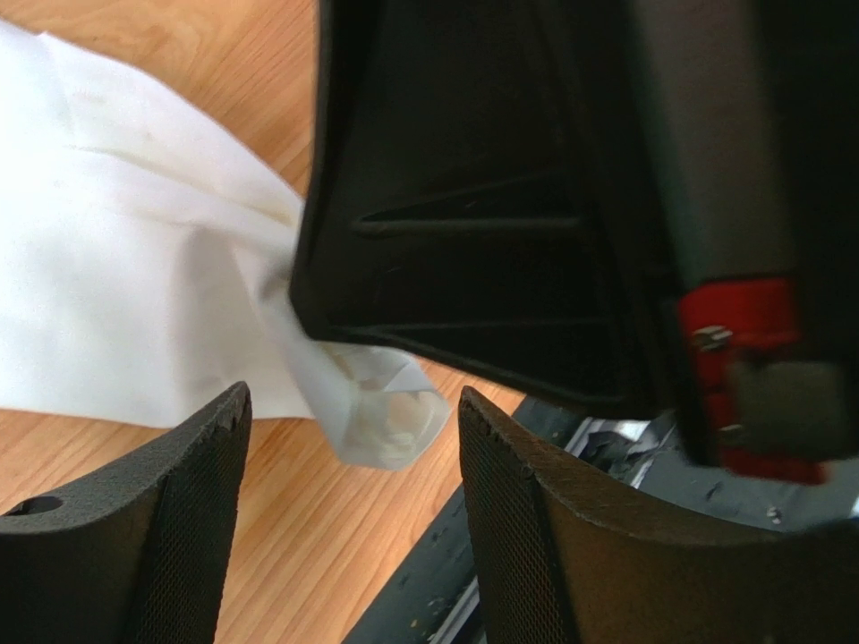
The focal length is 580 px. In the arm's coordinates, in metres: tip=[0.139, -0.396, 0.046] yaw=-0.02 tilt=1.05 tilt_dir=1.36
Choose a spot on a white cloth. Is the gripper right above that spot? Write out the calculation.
White cloth: pixel (36, 229)
Spot straight below the gripper: (353, 401)
Gap right in the image ≈ -0.083 m
Gap up in the image ≈ 0.047 m
Image right, in the arm's axes = (cos(yaw), sin(yaw)) = (cos(-0.02), sin(-0.02)) = (1.000, -0.020)
Image up, in the arm's axes = (-sin(yaw), cos(yaw)) = (0.020, 1.000)
Move = gap right × image right + gap up × image up = -0.083 × (1.000, -0.020) + 0.047 × (0.020, 1.000) = (-0.082, 0.049) m
Goal = tip + move = (0.139, -0.396) + (-0.082, 0.049) = (0.057, -0.347) m
Length of the move = √((-0.082)² + 0.049²) = 0.096 m
Lined up (within 0.02 m)? 0.096 ≥ 0.02, so no
